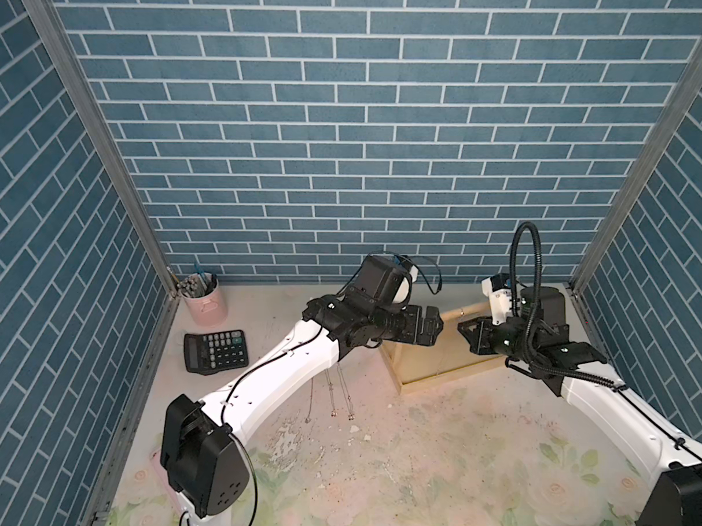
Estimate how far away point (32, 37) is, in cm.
74.9
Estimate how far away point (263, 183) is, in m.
1.019
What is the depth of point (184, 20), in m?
0.763
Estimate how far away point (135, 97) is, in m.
0.863
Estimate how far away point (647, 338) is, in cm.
97.5
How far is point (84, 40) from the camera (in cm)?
78.8
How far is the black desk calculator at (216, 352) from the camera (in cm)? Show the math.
Real span ≈ 15.0 cm
Edge pixels: (184, 355), (247, 349)
Apparent span = √((247 − 184)² + (355 − 349)²) = 63 px
Focal length ≈ 430 px
Distance from the camera = focal length × real span / apparent span = 430 × 15.0 / 63 = 102.4 cm
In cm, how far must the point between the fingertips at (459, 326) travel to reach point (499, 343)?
12.6
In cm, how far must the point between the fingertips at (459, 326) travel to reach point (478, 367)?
21.3
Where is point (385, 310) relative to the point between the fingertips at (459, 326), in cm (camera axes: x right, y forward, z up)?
-16.0, -17.9, 2.7
